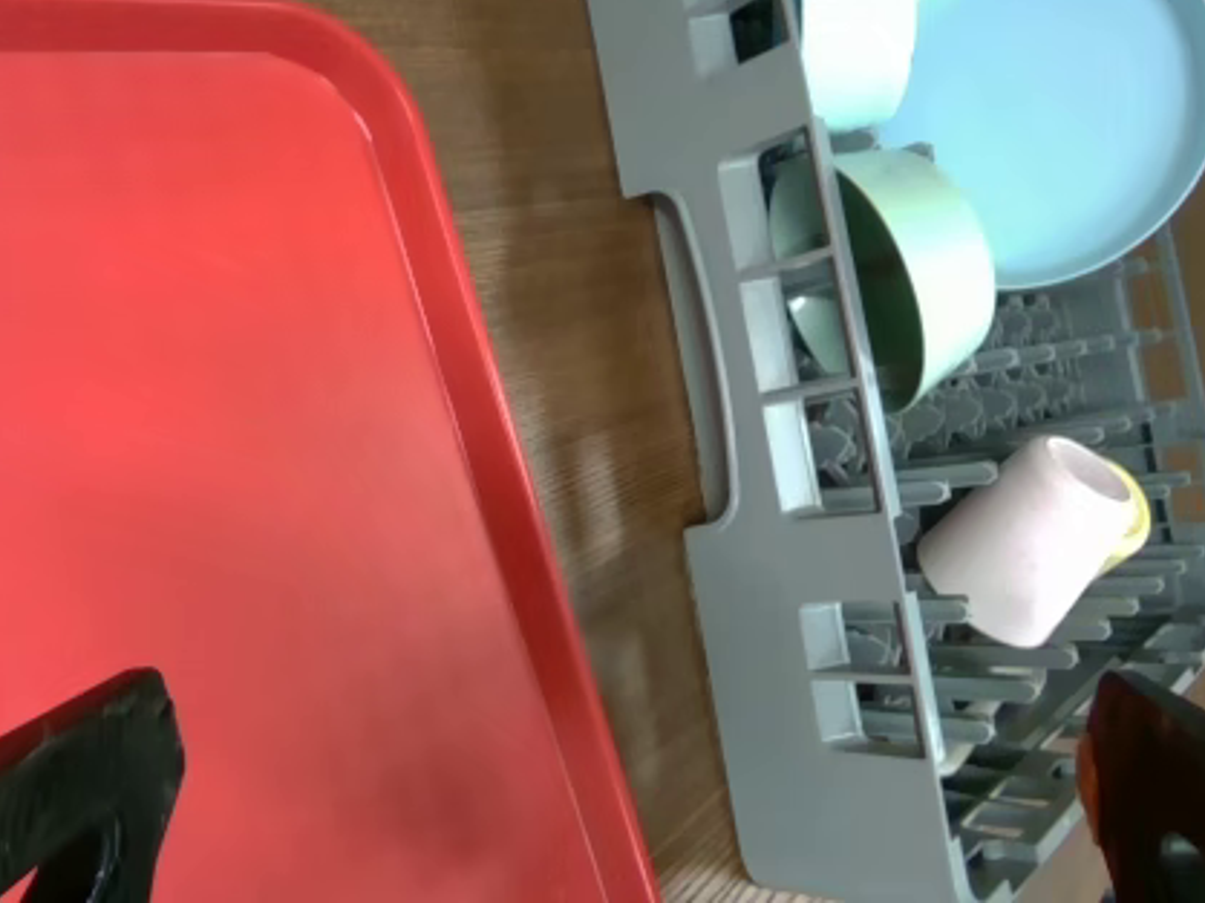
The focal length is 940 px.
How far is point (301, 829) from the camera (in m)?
0.280
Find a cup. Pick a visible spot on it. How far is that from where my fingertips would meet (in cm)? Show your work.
Where the fingertips would meet: pixel (629, 715), depth ≈ 9.5 cm
Cup: pixel (1019, 552), depth ≈ 42.9 cm
Forward = object depth − fingertip depth = 42.9 − 9.5 = 33.4 cm
Right of the fingertips ≈ 17.6 cm
Down from the fingertips ≈ 4.4 cm
Straight-line distance = √(forward² + right² + down²) = √(33.4² + 17.6² + 4.4²) = 38.0 cm
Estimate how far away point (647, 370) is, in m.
0.419
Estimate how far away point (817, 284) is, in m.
0.371
